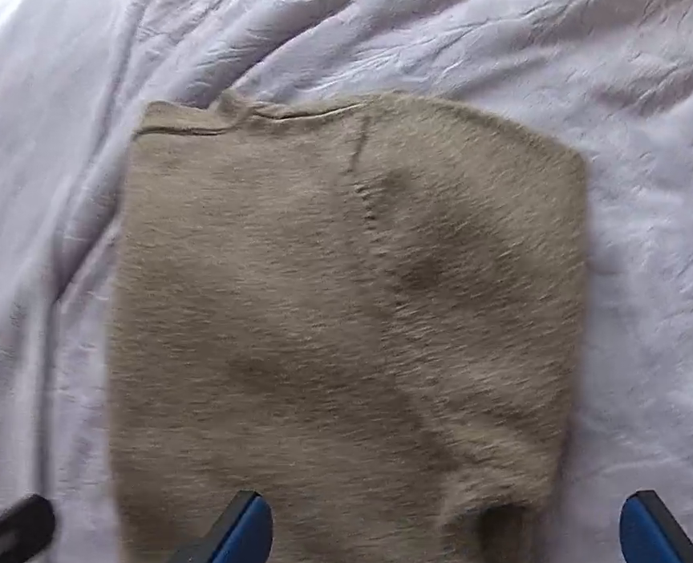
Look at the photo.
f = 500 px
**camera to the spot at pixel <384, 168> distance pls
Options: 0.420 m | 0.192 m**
0.192 m

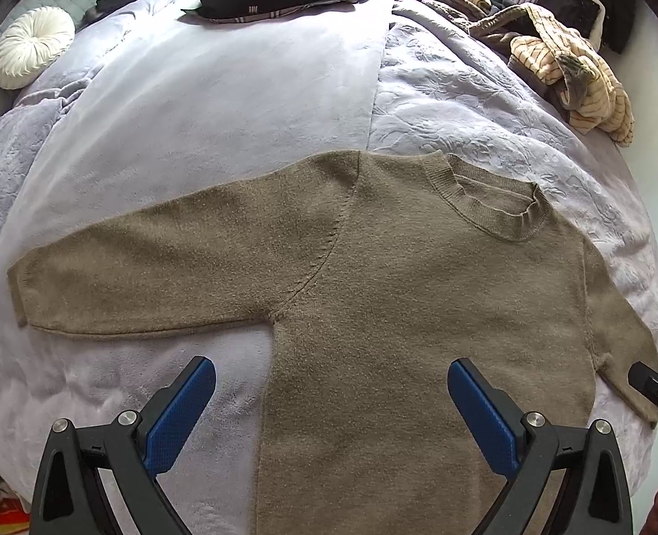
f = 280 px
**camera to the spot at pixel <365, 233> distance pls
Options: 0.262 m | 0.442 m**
0.262 m

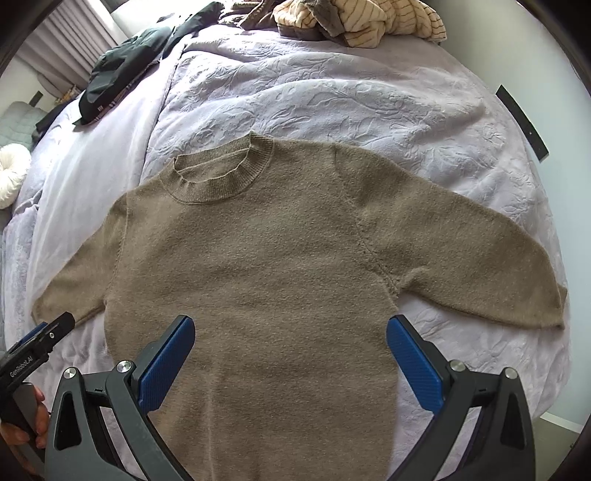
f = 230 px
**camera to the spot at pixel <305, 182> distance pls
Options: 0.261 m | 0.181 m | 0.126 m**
0.261 m

